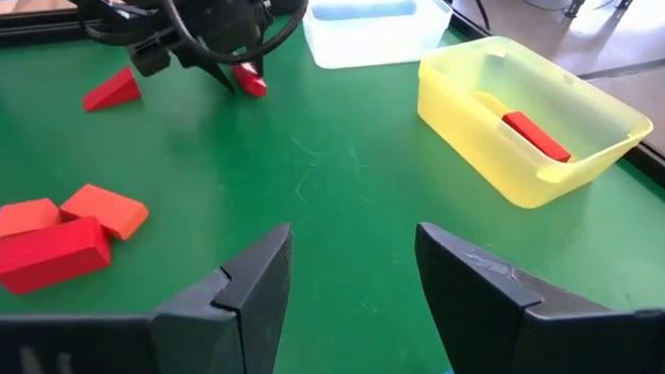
**Find the distance between pixel 447,326 and the camera.
[A] 0.14 m
[B] 0.09 m
[C] 0.05 m**
B

**Find the distance between pixel 190,171 and the camera.
[A] 0.33 m
[B] 0.16 m
[C] 0.08 m
[D] 0.04 m**
A

**Find the distance between pixel 581,206 and the camera.
[A] 1.48 m
[B] 0.32 m
[C] 0.69 m**
B

**Find the distance between pixel 346,319 and the camera.
[A] 0.13 m
[B] 0.24 m
[C] 0.07 m**
B

